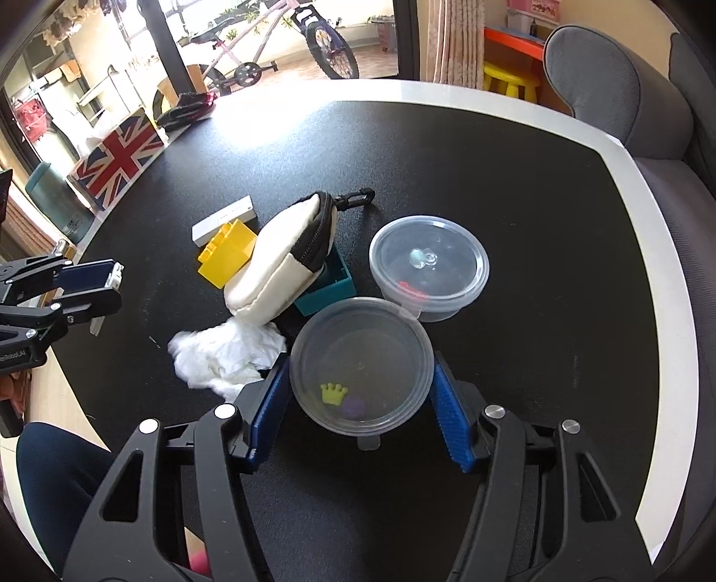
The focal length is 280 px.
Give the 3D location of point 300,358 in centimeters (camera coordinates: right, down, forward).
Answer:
(-2.5, 2.9, 11.5)

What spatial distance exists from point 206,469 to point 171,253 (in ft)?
0.69

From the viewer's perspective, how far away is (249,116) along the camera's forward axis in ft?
1.05

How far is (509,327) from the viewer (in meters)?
0.13

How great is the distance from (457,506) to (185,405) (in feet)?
0.53

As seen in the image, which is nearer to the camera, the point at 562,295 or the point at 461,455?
the point at 461,455

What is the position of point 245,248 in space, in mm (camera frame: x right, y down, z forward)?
(-65, -24, 149)

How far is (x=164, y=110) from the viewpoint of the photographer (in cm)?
104.0

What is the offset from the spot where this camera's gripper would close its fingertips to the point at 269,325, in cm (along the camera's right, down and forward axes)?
(-4.7, -1.8, 1.0)

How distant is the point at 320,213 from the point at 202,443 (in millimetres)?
101

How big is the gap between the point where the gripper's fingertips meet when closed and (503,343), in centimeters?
7.7

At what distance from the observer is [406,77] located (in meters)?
1.10

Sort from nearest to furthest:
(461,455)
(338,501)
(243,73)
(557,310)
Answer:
(461,455)
(338,501)
(557,310)
(243,73)

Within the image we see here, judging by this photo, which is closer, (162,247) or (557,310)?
(557,310)

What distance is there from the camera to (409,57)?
99.2 cm

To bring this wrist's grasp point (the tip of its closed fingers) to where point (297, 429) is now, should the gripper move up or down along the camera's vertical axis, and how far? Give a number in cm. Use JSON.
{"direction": "down", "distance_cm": 3.3}

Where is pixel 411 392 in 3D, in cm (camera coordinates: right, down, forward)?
(2.0, 3.9, 9.9)

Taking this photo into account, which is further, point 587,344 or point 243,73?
point 243,73

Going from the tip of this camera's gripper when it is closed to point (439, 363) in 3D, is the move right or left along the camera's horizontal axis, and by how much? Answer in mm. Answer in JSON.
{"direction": "right", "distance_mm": 31}

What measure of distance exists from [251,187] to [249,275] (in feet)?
0.45

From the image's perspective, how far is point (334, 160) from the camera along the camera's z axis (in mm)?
225

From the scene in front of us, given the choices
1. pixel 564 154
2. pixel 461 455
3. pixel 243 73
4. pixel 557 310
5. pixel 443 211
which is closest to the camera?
pixel 461 455

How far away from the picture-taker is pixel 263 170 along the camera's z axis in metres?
0.23

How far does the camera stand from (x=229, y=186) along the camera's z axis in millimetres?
232

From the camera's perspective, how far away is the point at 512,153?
0.680 feet

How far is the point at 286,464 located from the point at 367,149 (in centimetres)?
24.7

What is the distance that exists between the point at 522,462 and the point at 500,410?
0.074ft
